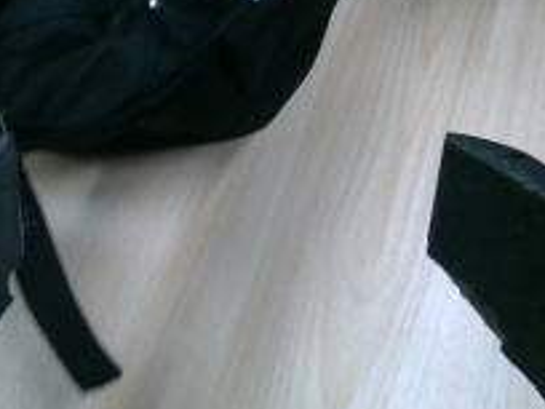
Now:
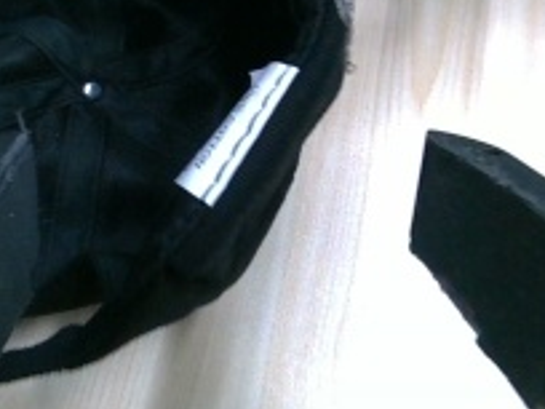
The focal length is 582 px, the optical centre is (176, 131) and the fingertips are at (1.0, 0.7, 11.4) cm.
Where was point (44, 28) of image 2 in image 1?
out of view
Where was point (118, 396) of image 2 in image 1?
[146, 229]
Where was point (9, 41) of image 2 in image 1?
out of view
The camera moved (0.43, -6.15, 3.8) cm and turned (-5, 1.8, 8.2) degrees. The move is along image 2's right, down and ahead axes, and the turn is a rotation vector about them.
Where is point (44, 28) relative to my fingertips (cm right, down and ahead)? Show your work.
Match in image 1: out of view, so can't triangulate
Depth: about 20.7 cm
Right of the camera = (x - centre x) * depth / focal length = (44 - 176) * 20.7 / 582 = -4.7 cm
Down from the camera = (y - centre y) * depth / focal length = (28 - 131) * 20.7 / 582 = -3.7 cm
Offset = (right, down, depth) - fingertips = (-4.7, -3.7, 20.7) - (1.0, 0.7, 11.4) = (-5.7, -4.4, 9.3) cm
Between the fingers? no
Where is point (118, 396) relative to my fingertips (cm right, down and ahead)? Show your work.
Match in image 1: (146, 229)
Lens distortion: small
Without the rotation = (146, 229) rotated by (5, -1.8, -8.2) degrees = (139, 182)
Parallax in y = 182 - 396 = -214 px
Pixels from centre = 182 - 131 = 51 px
Depth = (focal length * move down - pixels from centre * move ahead) / parallax = (582 * (-6.15) - 51 * 3.8) / (-214) = (-3579.3 - 193.8) / (-214) = -3773.1 / (-214) = 17.6 cm
Right of the camera = (x - centre x) * depth / focal length = (118 - 176) * 17.6 / 582 = -1.8 cm
Down from the camera = (y - centre y) * depth / focal length = (396 - 131) * 17.6 / 582 = 8.0 cm
Offset = (right, down, depth) - fingertips = (-1.8, 8.0, 17.6) - (1.0, 0.7, 11.4) = (-2.8, 7.3, 6.2) cm
Between the fingers? no
